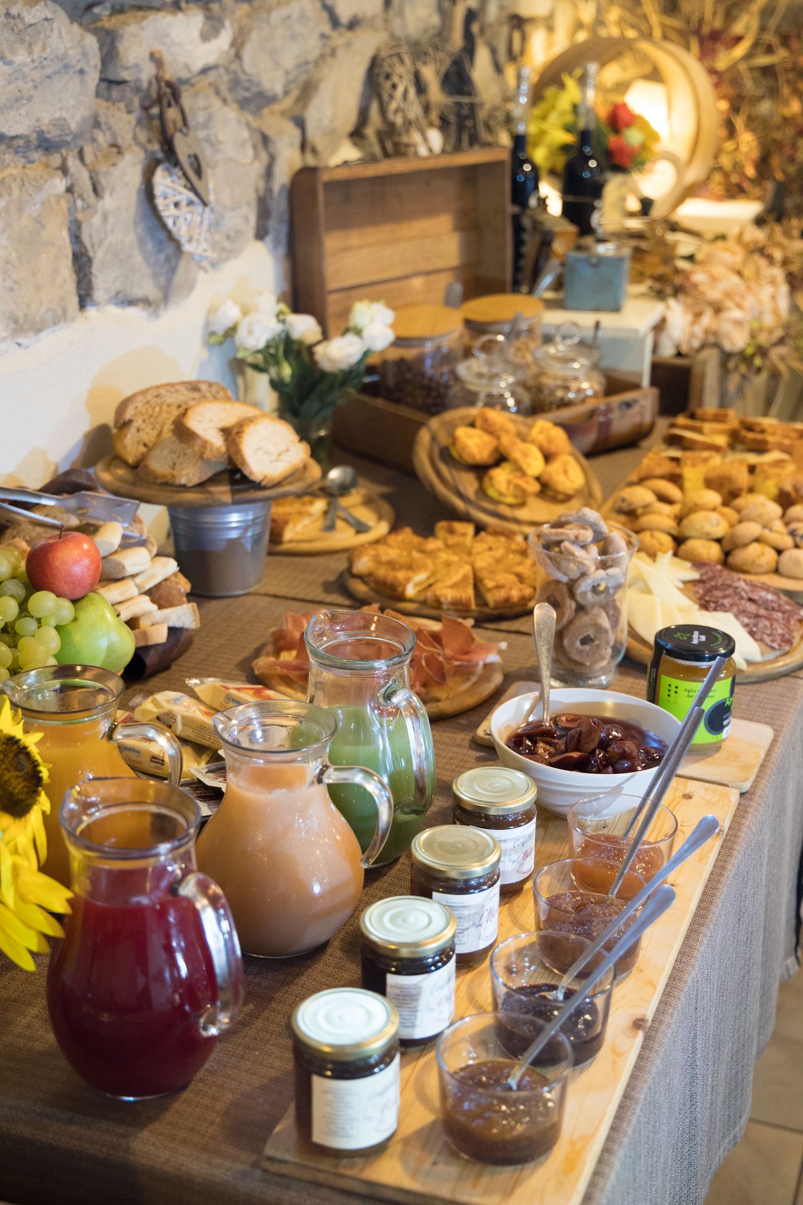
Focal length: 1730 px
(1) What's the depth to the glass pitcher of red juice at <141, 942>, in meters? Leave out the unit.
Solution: 1.10
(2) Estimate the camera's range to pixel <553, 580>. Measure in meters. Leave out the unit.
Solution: 1.62
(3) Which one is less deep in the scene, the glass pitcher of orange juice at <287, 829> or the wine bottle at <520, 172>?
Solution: glass pitcher of orange juice
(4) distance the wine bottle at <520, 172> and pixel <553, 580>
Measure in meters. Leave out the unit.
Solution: 1.30
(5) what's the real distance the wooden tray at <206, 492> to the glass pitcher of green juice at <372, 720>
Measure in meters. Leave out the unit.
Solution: 0.52
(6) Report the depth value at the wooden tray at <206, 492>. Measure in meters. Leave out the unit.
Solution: 1.74
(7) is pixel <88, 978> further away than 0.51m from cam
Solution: yes
